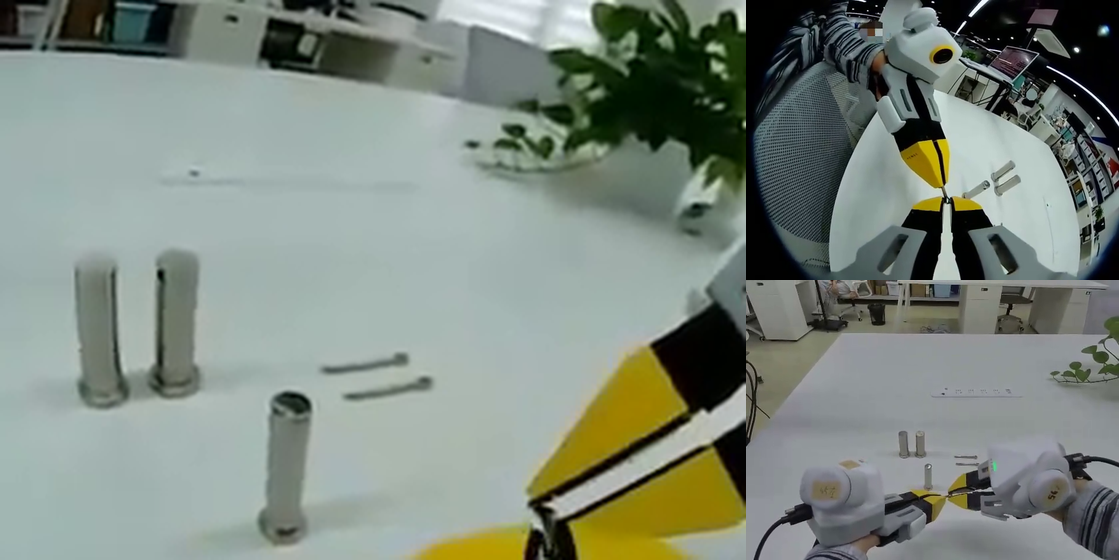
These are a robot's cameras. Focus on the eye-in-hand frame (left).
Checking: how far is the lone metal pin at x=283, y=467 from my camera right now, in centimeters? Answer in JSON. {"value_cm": 18.5}
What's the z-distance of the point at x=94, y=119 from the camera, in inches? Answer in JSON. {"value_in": 22.8}
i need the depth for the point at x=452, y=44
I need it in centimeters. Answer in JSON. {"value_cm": 343.2}
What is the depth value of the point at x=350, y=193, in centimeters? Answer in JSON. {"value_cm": 55.3}
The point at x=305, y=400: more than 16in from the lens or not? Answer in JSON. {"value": false}
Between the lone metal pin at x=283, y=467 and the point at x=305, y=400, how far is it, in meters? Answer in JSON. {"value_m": 0.026}
